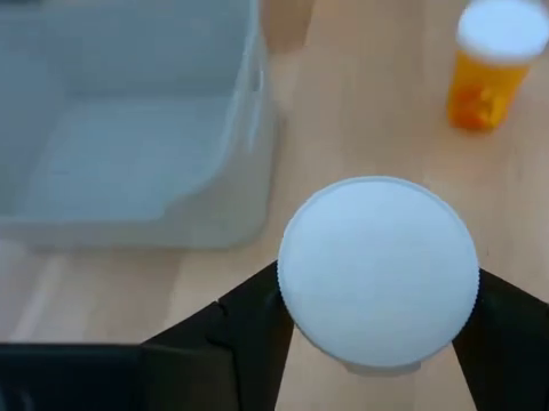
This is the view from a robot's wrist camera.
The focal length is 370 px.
Input: From this photo, how wide is the white cap at (378, 266)? Answer in cm.
Output: 4.4 centimetres
Input: Let me know the depth of the white cap at (378, 266). Answer in cm.
Output: 8.2 centimetres, roughly.
